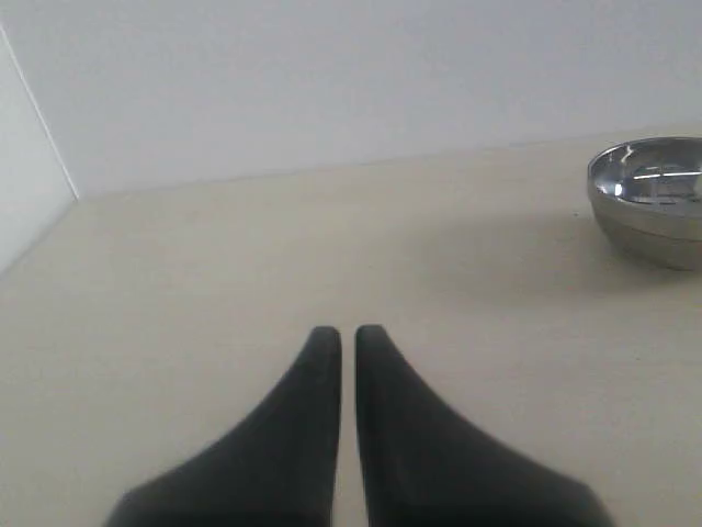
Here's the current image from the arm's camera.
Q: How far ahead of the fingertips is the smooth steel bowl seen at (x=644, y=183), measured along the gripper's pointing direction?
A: Still 352 mm.
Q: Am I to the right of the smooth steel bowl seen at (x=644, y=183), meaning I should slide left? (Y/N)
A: N.
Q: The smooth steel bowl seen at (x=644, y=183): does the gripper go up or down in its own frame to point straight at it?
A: You'd move down.
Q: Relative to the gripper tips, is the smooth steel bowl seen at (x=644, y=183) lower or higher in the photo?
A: The smooth steel bowl seen at (x=644, y=183) is higher in the photo.
